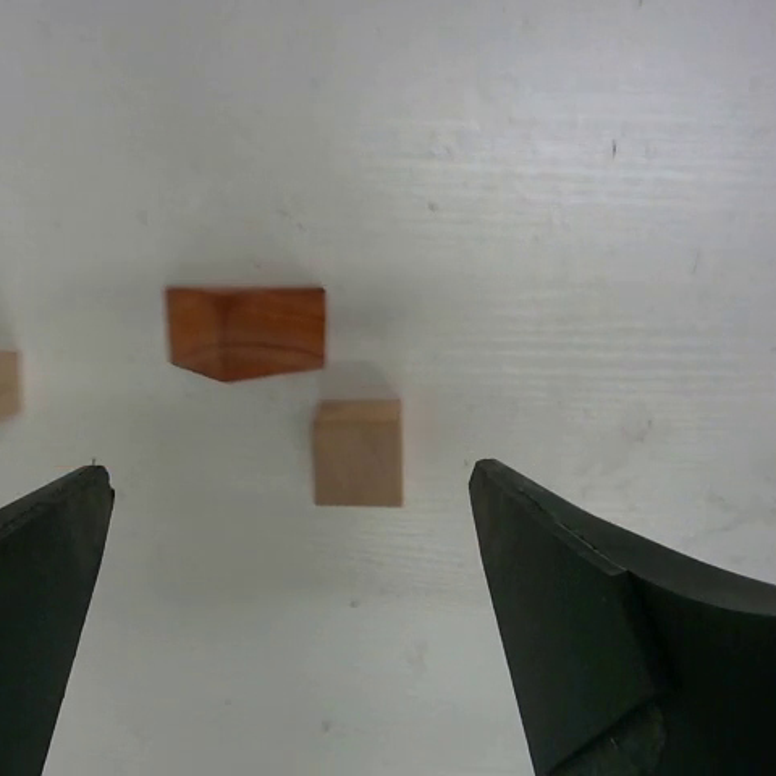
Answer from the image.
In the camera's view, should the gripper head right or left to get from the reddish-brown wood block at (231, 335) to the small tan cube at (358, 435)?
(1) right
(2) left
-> 1
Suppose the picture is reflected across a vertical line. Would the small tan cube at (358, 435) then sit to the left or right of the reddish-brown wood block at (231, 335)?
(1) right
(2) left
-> 2
